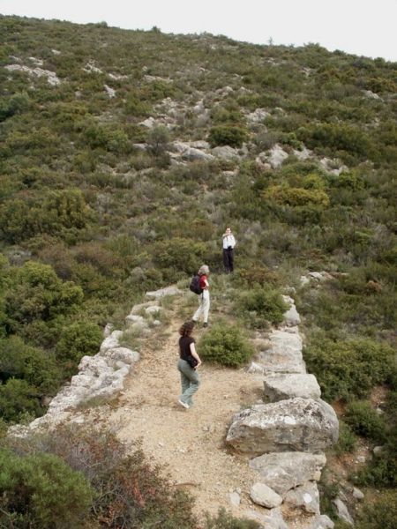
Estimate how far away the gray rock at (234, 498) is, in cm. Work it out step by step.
Edges: (234, 491), (234, 507)
True span ≈ 18.4 cm
Span in pixels = 507 − 491 = 16 px
Focal length ≈ 450 px
Depth = focal length × true span ÷ span in pixels = 450 × 18.4 ÷ 16 = 517.5 cm
